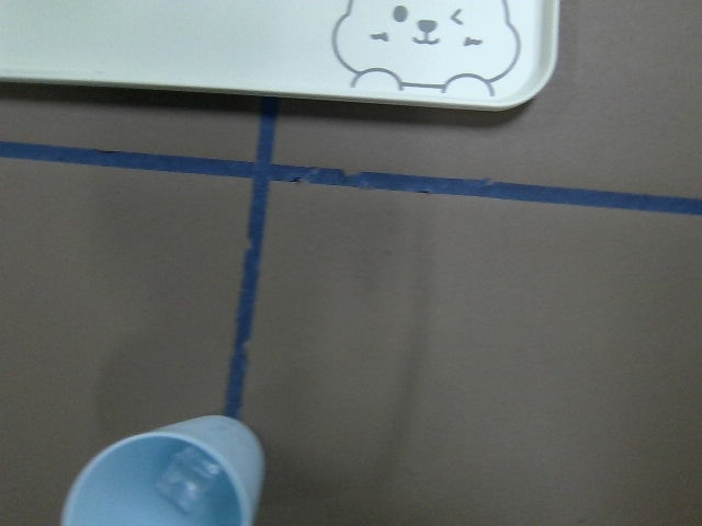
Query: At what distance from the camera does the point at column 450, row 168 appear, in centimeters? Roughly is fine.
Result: Approx. 30 centimetres
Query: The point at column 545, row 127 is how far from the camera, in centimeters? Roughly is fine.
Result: Approx. 30 centimetres
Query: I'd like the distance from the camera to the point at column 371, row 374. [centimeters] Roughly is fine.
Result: Approx. 29 centimetres
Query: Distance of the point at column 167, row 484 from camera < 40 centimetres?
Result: Yes
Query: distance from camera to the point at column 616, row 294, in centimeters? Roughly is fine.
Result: Approx. 30 centimetres
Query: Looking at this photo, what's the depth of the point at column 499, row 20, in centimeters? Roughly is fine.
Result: Approx. 31 centimetres
